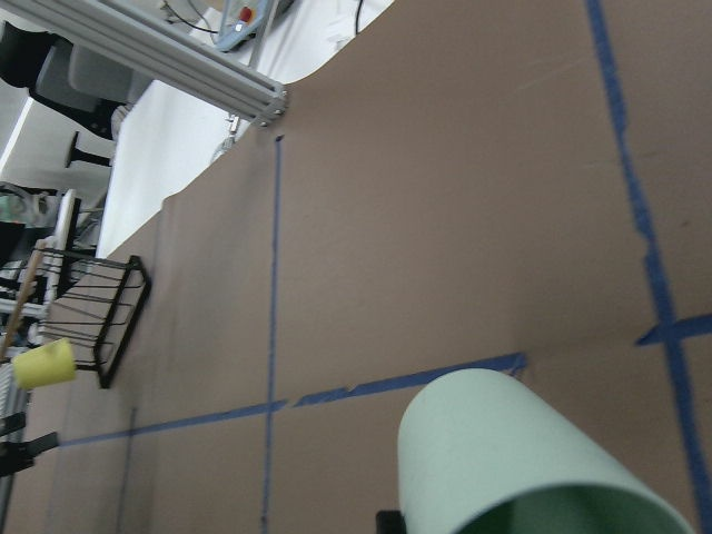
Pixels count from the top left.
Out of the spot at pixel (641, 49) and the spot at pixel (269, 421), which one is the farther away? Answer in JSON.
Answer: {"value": "spot at pixel (269, 421)"}
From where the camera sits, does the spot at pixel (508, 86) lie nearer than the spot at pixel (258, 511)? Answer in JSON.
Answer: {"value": true}
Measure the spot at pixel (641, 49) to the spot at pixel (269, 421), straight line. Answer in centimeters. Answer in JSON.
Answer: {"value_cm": 46.4}
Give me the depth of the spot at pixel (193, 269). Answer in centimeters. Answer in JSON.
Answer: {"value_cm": 78.7}
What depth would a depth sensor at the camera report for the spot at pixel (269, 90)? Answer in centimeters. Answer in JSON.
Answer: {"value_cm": 65.5}
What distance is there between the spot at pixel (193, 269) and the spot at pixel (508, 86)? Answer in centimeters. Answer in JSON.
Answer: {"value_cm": 55.1}
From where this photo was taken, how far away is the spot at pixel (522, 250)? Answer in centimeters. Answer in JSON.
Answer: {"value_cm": 36.4}
